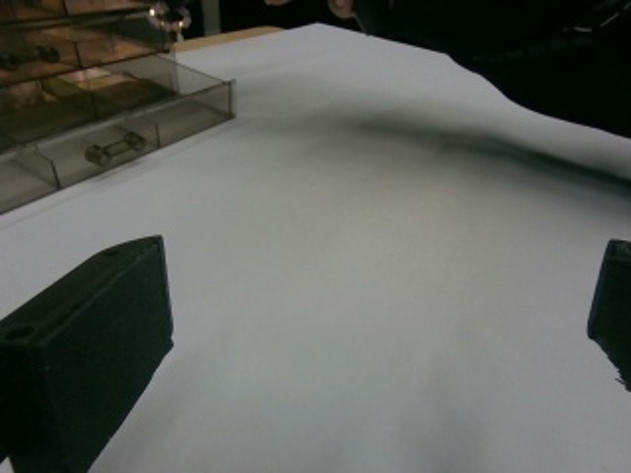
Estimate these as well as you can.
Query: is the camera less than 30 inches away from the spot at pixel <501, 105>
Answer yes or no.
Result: yes
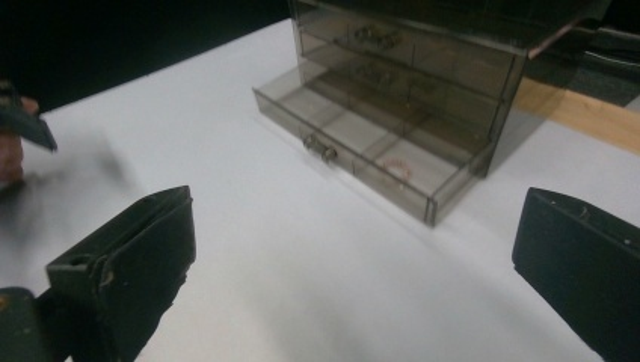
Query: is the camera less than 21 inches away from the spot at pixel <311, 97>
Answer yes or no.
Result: yes
